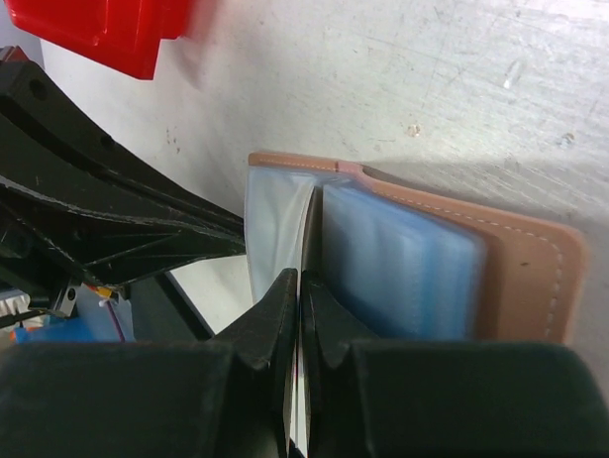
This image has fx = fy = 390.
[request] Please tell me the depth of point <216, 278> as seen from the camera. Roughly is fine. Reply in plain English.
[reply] I'd say 26 cm.
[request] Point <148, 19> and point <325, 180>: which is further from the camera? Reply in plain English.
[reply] I'd go with point <148, 19>.
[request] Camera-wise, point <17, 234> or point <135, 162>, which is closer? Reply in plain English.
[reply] That would be point <17, 234>.
